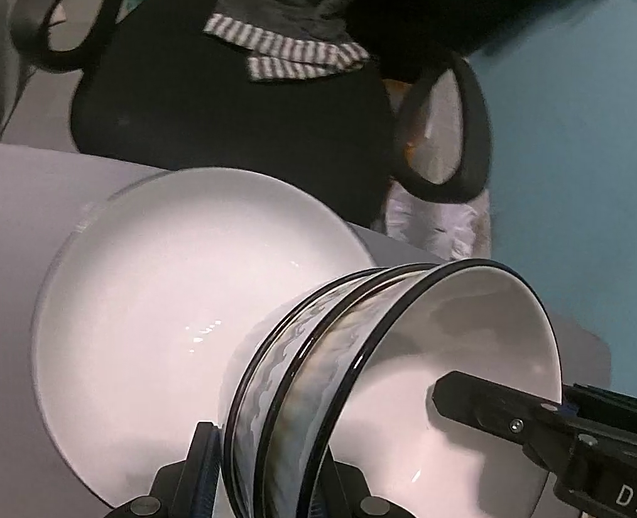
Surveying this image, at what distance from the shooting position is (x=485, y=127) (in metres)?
0.48

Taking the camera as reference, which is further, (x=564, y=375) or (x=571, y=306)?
(x=571, y=306)

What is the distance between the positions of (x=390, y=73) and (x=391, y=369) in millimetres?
664

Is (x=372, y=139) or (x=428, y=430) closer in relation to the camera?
(x=428, y=430)

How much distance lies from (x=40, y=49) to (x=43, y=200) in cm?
25.0

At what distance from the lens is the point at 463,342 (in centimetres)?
15.6

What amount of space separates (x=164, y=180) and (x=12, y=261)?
0.331 feet

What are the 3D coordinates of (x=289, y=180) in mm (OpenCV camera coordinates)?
(-36, -104, 508)

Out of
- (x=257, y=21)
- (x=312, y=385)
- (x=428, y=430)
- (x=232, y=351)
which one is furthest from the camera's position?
(x=257, y=21)

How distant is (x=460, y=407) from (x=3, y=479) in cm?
23.5

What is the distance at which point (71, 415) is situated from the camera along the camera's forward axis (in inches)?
4.93

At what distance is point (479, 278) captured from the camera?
0.422ft

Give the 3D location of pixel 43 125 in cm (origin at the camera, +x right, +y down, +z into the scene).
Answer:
(-67.3, -38.5, 77.0)

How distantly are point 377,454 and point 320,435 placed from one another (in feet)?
0.29

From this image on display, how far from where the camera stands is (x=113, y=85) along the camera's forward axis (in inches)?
16.32

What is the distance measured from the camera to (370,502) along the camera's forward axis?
0.07 metres

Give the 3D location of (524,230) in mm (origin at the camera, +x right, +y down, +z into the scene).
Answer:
(410, -73, 695)

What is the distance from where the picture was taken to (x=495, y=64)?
806mm

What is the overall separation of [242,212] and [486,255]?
0.71 m

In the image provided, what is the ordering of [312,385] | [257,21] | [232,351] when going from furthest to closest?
[257,21]
[232,351]
[312,385]

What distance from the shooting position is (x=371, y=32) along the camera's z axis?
59.9 centimetres

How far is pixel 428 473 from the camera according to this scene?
5.96 inches

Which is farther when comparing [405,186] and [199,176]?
[405,186]
